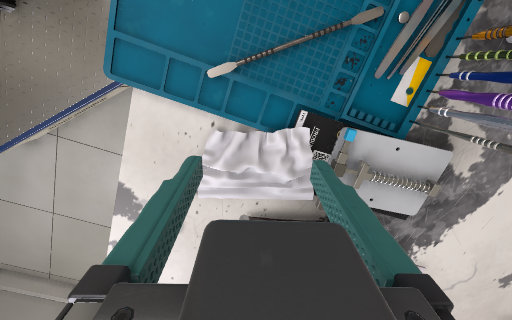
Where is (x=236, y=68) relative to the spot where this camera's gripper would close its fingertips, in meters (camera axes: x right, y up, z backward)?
(-0.019, 0.091, -0.042)

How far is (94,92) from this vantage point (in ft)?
2.54

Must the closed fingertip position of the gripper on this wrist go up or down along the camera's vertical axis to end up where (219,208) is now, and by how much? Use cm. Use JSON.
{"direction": "down", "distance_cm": 5.1}

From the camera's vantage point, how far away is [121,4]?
7.54 inches

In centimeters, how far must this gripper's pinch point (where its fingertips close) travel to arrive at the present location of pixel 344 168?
10.1

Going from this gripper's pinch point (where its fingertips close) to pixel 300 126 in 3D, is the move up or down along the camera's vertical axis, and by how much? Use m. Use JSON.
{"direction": "up", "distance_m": 0.039}

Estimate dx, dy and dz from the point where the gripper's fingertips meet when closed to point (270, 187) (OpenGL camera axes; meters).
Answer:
(0.015, -0.024, -0.073)

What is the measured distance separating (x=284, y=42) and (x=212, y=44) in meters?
0.07

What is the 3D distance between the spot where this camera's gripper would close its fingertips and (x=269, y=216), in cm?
11.8

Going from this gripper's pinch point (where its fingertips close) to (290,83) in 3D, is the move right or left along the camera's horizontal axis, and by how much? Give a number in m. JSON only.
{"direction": "right", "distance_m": 0.032}

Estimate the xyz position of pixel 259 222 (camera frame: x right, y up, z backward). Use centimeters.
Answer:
(0.1, -1.4, -4.9)

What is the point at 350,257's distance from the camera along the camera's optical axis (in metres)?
0.04

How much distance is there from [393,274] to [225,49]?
0.20 meters

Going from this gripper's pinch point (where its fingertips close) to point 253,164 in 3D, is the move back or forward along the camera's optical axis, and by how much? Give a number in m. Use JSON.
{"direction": "forward", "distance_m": 0.056}

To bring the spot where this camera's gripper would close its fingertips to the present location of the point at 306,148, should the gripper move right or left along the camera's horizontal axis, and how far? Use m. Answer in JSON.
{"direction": "right", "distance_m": 0.050}

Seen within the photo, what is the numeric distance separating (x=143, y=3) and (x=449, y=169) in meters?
0.35

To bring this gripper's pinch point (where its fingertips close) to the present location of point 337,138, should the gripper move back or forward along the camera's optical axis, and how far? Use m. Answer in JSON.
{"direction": "forward", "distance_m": 0.055}

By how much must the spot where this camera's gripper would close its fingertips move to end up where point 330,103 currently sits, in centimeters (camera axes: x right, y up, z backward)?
(7.3, 6.2, -5.4)

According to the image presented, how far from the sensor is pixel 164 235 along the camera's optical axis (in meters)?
0.09

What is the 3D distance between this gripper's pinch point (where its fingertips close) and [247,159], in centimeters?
6.2
